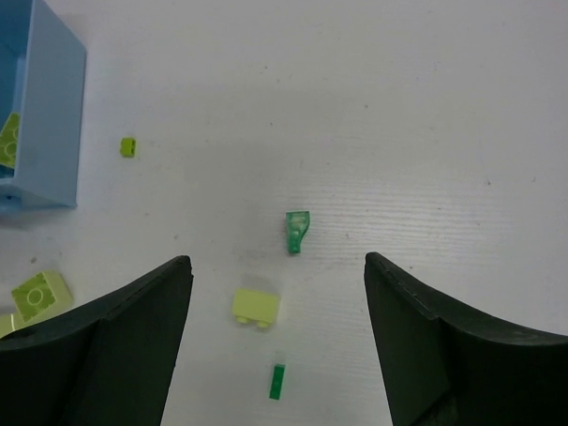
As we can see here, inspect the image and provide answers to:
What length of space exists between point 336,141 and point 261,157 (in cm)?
6.9

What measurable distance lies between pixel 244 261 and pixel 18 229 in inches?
8.23

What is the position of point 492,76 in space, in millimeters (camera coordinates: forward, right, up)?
(331, 190, 124)

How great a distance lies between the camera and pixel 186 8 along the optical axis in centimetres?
37.4

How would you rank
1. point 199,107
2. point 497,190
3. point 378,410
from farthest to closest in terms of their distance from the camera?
point 199,107 → point 497,190 → point 378,410

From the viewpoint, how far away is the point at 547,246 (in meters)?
0.293

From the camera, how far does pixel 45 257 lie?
0.326 metres

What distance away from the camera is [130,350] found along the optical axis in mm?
94

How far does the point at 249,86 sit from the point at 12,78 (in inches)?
9.18

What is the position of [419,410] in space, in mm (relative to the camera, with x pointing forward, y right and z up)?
(87, 32, -47)

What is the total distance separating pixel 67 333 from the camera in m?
0.074

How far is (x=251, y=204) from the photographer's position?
32.1 centimetres

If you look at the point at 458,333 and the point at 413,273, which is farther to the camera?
the point at 413,273

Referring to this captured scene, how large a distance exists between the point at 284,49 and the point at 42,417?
35.1 centimetres

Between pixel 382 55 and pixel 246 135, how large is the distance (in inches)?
5.86

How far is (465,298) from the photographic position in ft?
0.950

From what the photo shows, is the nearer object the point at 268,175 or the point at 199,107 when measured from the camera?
the point at 268,175

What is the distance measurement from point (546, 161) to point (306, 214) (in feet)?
0.691

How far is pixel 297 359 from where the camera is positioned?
11.41 inches

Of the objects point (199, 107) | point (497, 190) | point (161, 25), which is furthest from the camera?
point (161, 25)

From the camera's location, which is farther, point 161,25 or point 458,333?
point 161,25

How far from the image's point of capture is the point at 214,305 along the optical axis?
0.305 metres

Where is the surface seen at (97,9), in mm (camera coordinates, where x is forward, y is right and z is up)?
(382, -193, 210)
